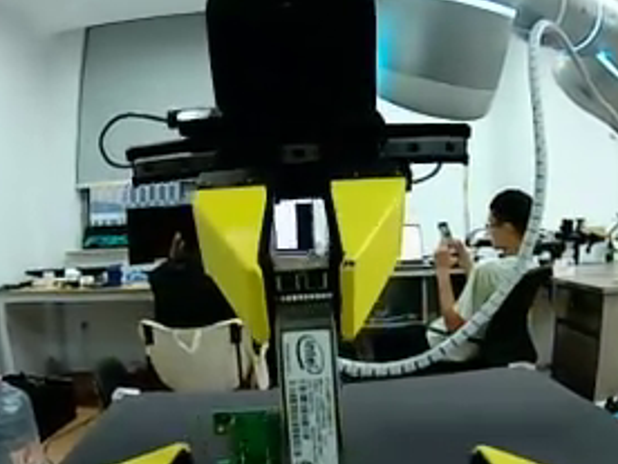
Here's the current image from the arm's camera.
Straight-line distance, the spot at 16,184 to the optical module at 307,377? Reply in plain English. I'd say 326 cm.
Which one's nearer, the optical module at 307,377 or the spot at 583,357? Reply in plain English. The optical module at 307,377 sits closer.
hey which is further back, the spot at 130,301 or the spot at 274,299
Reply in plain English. The spot at 130,301, I'd say.
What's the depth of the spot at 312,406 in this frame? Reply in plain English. Around 10 cm.
